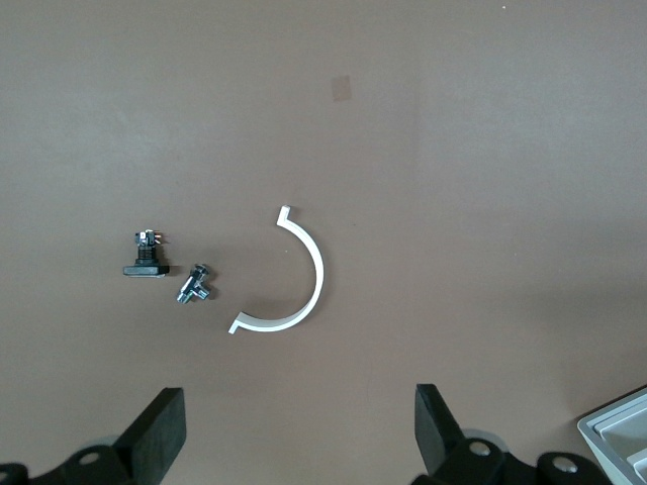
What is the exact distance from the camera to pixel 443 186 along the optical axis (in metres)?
0.514

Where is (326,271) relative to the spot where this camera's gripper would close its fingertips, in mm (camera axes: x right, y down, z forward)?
(9, -28, 381)

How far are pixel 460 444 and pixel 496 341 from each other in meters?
0.489

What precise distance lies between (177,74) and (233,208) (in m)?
0.189

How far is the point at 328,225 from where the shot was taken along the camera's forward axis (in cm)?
53.4

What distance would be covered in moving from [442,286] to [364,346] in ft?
0.454

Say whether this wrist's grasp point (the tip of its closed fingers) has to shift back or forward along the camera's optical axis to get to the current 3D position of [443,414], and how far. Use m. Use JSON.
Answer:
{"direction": "back", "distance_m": 0.040}

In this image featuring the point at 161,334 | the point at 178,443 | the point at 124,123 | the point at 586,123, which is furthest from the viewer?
the point at 161,334

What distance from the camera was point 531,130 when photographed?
1.620 ft

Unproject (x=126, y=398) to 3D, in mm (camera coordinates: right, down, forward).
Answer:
(-310, 236, 603)

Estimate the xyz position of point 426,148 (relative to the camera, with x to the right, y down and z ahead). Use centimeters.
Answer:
(12.9, -12.8, 50.7)

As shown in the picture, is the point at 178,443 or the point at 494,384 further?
the point at 494,384

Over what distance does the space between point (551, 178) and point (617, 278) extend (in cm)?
16.4

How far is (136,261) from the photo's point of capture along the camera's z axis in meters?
0.542

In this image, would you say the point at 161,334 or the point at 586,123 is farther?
the point at 161,334

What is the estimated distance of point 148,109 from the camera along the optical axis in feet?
1.716

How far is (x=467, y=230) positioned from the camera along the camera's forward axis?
522 mm

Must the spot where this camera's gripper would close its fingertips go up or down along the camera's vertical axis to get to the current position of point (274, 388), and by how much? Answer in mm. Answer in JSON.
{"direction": "down", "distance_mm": 149}

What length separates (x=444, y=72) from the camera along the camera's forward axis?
48.9 centimetres

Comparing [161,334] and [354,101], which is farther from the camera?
[161,334]

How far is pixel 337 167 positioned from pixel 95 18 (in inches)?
14.56

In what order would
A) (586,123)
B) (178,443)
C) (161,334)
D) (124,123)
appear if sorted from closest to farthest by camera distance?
1. (178,443)
2. (586,123)
3. (124,123)
4. (161,334)

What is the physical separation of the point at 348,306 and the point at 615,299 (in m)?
0.360

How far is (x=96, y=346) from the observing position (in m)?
0.591

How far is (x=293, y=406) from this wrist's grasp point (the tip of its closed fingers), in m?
0.459

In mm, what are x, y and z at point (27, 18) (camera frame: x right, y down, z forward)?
(-393, -300, 513)

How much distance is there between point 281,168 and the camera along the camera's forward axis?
0.525 meters
